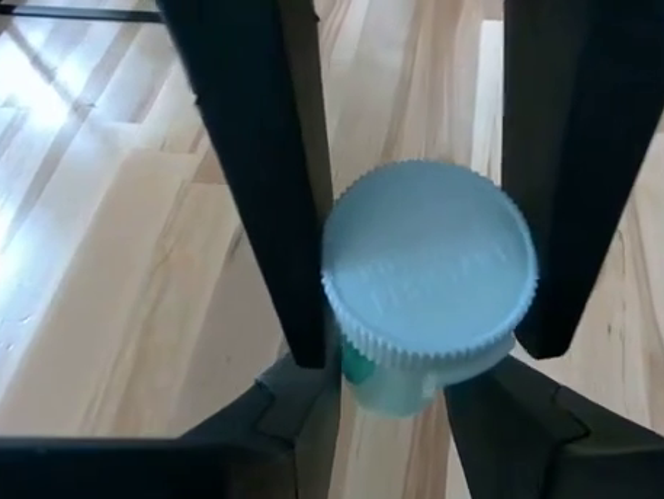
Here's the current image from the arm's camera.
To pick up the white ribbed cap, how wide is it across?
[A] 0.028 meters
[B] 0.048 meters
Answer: A
